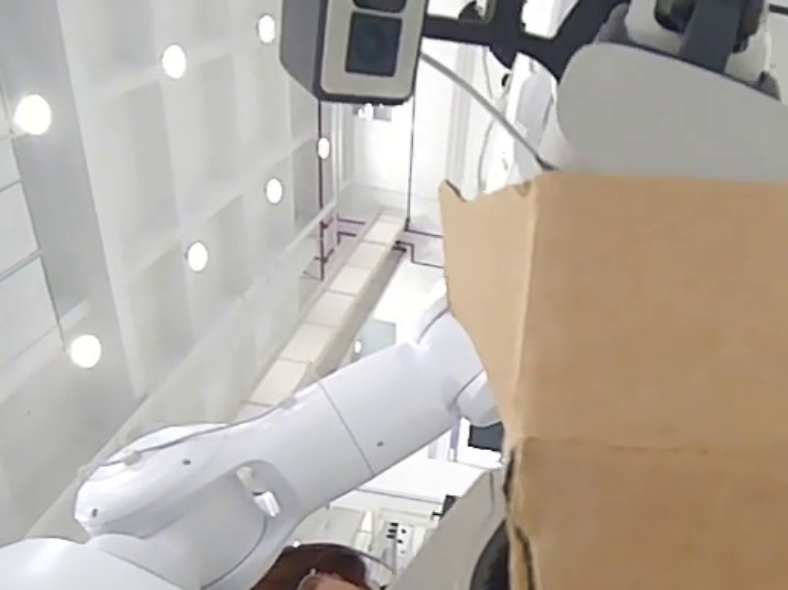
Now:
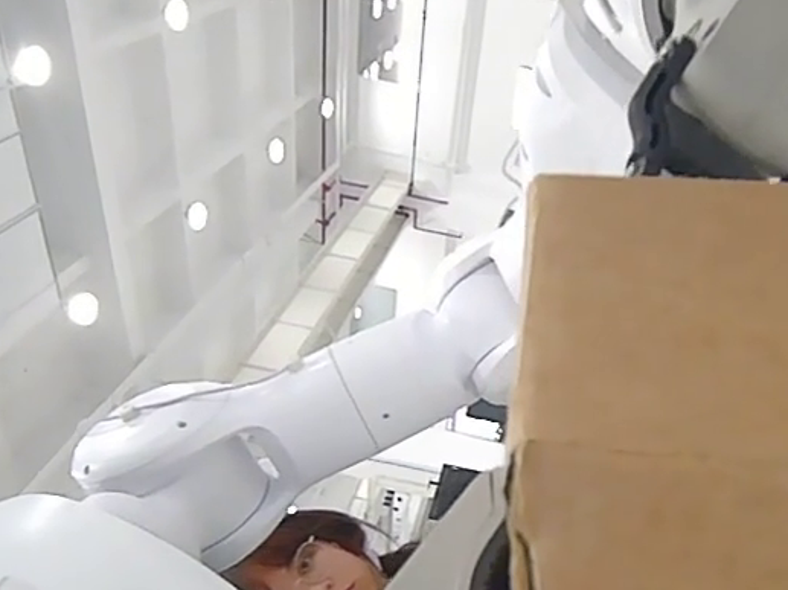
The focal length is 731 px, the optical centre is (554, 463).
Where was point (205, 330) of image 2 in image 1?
[206, 368]
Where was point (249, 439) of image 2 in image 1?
[249, 475]
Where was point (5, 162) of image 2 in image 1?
[7, 209]
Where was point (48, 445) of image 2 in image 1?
[51, 488]
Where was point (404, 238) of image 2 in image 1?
[402, 272]
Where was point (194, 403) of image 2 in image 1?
[195, 442]
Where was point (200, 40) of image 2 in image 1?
[197, 86]
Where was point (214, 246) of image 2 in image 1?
[214, 285]
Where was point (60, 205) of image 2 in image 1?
[61, 249]
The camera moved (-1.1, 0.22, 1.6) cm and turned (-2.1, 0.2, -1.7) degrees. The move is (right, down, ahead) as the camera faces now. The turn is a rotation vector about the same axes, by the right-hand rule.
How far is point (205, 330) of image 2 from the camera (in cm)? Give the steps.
In image 1: (206, 368)
Lens distortion: small
Corrected for the turn = (206, 368) rotated by (2.1, -0.2, 1.7) degrees = (204, 330)
Shift in x = 204 - 205 = -1 px, too small to triangulate
Estimated depth: about 570.9 cm
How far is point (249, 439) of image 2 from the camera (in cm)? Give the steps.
In image 1: (249, 475)
Lens distortion: small
Corrected for the turn = (249, 475) rotated by (2.1, -0.2, 1.7) degrees = (246, 439)
Shift in x = 246 - 249 = -3 px, too small to triangulate
Estimated depth: about 52.5 cm
